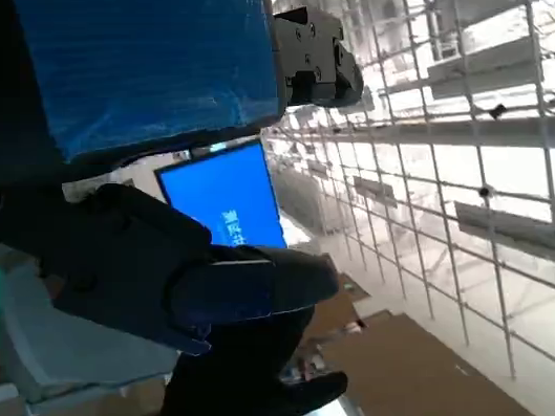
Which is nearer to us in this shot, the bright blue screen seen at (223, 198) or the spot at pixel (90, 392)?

the spot at pixel (90, 392)

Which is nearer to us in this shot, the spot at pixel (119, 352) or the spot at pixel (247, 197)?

the spot at pixel (119, 352)

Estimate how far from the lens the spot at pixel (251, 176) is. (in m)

approx. 1.38 meters

